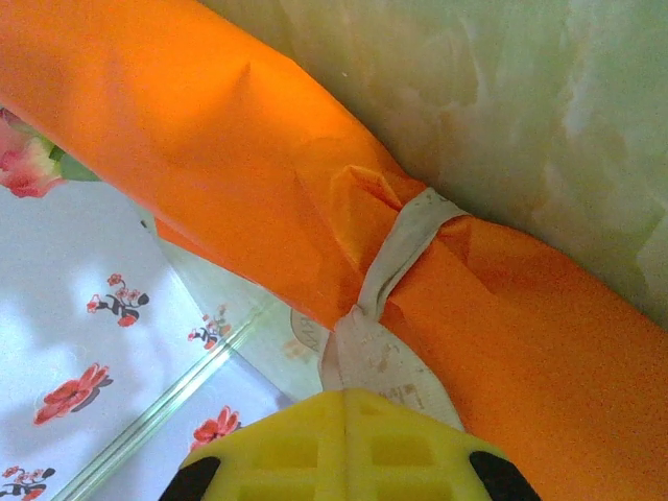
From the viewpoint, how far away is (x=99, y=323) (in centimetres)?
60.8

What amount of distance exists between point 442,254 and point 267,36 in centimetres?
10.3

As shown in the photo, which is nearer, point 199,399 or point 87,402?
point 87,402

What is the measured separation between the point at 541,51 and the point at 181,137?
101 millimetres

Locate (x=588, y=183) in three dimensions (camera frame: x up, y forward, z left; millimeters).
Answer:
(17, 103, -64)

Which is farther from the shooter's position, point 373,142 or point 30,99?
point 30,99

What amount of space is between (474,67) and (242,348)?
0.699 meters

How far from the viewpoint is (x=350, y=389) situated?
0.086 meters

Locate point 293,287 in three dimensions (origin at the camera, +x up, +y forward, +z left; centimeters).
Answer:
(-1.2, 13.6, 1.4)

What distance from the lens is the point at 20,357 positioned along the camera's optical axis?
1.756 ft

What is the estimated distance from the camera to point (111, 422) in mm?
743

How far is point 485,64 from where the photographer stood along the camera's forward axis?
0.101m

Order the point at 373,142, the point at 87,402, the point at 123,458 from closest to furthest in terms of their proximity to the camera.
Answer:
the point at 373,142 < the point at 87,402 < the point at 123,458

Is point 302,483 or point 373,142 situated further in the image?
point 373,142

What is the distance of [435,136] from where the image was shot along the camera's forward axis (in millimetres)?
127

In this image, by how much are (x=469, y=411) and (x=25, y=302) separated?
581mm

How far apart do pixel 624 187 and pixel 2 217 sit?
0.546 meters

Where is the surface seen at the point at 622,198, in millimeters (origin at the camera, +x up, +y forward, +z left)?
(13, 100, -71)

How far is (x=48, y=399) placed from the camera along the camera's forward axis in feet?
1.987

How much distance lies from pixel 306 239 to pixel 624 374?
0.290ft

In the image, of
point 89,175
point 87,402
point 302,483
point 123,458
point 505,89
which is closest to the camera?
point 302,483

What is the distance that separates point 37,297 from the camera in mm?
510

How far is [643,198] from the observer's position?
97 mm
